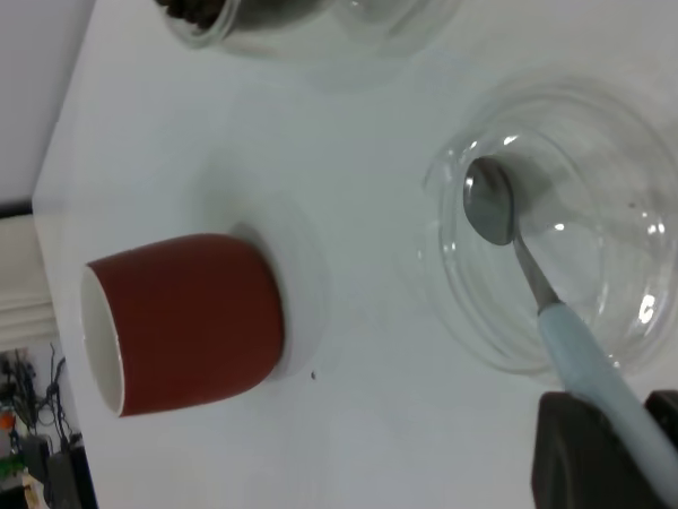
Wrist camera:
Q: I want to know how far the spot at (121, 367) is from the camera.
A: around 32.5 centimeters
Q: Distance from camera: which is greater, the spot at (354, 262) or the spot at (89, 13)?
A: the spot at (89, 13)
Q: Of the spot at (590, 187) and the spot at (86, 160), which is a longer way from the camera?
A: the spot at (86, 160)
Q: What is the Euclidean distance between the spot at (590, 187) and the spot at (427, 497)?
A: around 15.5 centimeters
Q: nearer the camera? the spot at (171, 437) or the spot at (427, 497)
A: the spot at (427, 497)
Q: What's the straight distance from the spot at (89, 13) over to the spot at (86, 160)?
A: around 14.1 centimeters
